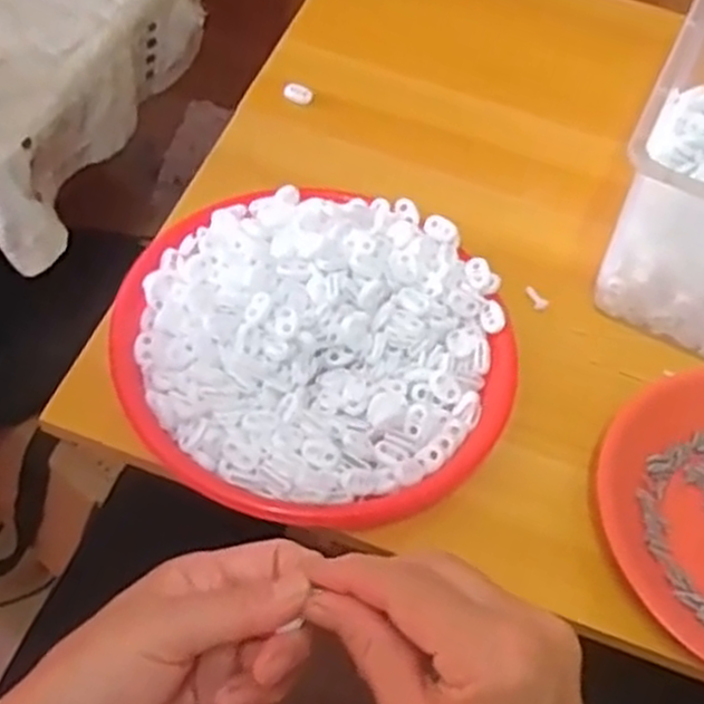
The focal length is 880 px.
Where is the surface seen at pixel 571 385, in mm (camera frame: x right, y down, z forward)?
(141, 21, 572)

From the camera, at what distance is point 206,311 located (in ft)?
1.72

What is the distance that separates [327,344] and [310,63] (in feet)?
0.96

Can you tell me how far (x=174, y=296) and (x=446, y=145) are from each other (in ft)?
1.16

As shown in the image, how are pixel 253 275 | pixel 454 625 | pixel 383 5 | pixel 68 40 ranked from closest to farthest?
pixel 454 625 → pixel 253 275 → pixel 68 40 → pixel 383 5

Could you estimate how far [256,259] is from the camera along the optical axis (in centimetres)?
53.6

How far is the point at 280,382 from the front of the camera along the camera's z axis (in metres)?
0.51

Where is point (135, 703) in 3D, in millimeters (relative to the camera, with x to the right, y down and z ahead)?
(-78, 126, 314)

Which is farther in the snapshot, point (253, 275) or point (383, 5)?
point (383, 5)

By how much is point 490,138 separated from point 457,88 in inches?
2.10

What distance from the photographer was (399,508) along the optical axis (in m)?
0.49

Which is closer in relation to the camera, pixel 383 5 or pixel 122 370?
pixel 122 370

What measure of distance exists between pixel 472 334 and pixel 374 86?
296 millimetres

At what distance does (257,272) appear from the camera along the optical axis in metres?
0.53

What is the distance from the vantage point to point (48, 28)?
27.13 inches

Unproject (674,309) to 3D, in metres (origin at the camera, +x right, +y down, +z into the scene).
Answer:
(0.204, -0.027, 0.569)

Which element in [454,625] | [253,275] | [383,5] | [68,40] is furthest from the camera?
[383,5]

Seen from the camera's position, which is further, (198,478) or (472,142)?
(472,142)

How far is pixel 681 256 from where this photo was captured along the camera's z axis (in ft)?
1.85

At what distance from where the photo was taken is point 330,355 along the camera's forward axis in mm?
539

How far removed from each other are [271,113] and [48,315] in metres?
0.27

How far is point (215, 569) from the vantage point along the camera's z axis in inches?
14.03

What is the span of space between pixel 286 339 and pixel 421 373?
8.5cm
